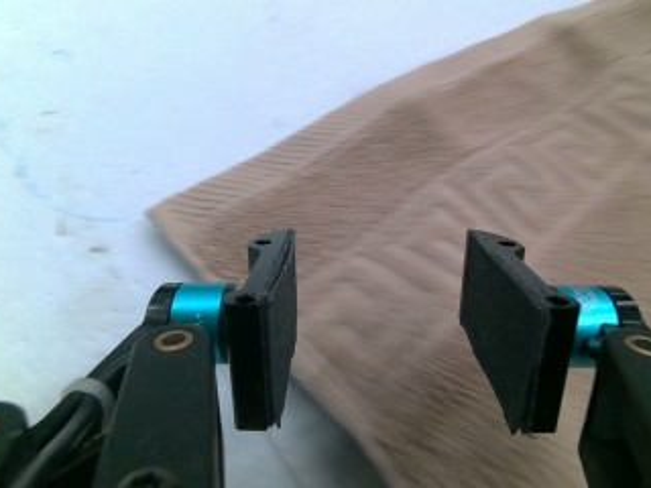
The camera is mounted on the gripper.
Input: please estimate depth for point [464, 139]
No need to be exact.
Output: Approx. 8 inches
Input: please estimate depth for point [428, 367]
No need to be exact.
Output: Approx. 5 inches
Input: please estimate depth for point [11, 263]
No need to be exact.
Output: Approx. 5 inches
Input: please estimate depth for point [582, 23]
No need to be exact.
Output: Approx. 10 inches
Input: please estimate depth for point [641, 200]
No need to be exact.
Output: Approx. 7 inches
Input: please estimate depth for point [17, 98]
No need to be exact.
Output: Approx. 7 inches
